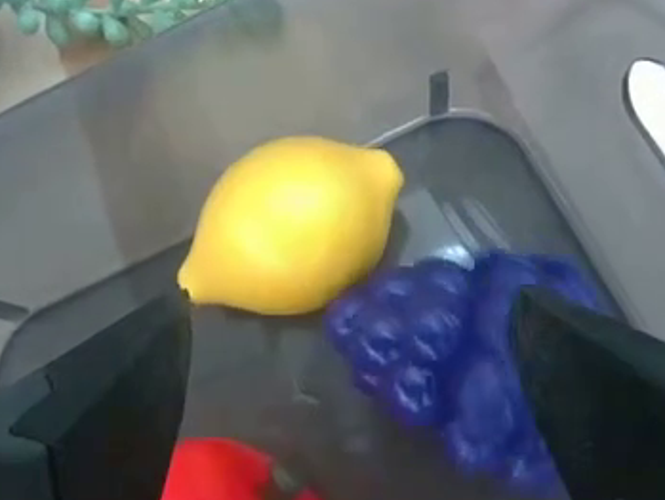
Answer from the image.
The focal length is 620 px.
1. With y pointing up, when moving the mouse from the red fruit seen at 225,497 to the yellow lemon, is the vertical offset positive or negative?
positive
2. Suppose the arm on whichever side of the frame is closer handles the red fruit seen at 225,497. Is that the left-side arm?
yes
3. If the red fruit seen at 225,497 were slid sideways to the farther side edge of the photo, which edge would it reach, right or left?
right
